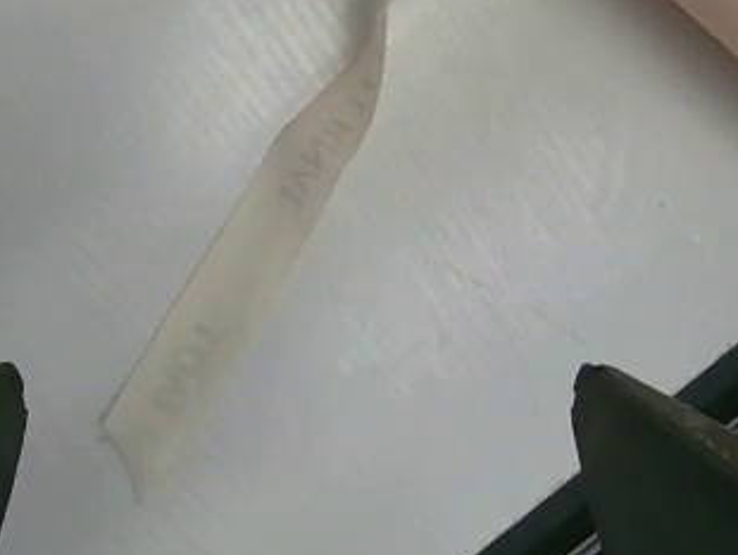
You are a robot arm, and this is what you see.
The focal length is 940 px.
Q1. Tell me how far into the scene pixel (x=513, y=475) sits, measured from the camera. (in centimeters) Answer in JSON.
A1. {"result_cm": 33.9}

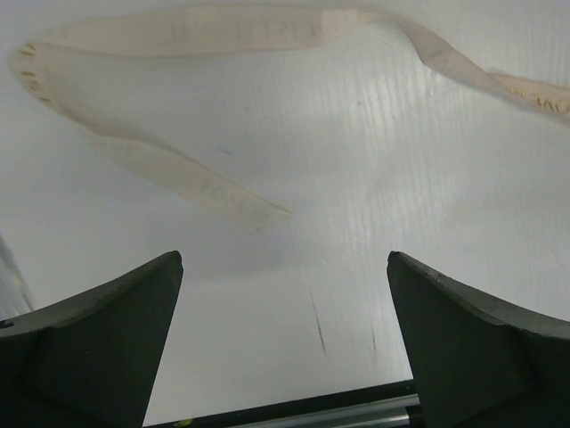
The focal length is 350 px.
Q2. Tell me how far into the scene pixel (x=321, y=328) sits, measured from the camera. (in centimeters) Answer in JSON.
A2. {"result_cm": 27.5}

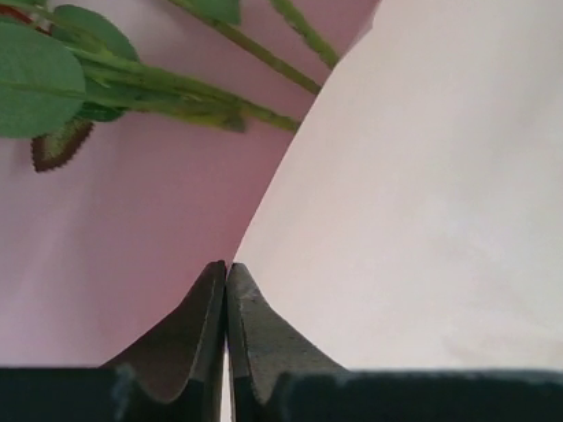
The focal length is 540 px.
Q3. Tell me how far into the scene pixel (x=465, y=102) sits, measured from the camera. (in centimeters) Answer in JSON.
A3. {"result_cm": 24.8}

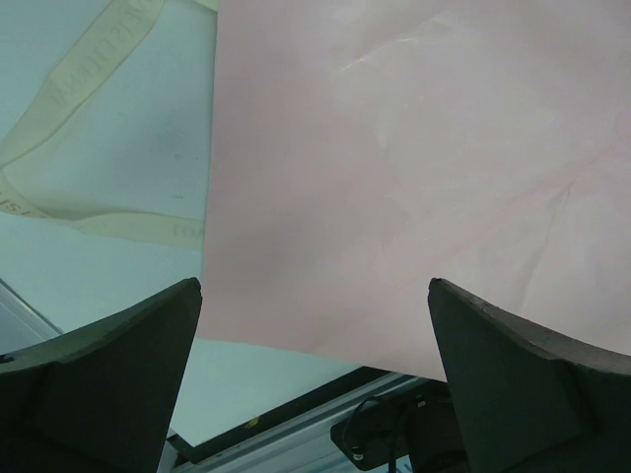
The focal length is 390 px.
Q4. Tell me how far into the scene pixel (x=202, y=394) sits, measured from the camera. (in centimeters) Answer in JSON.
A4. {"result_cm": 36.6}

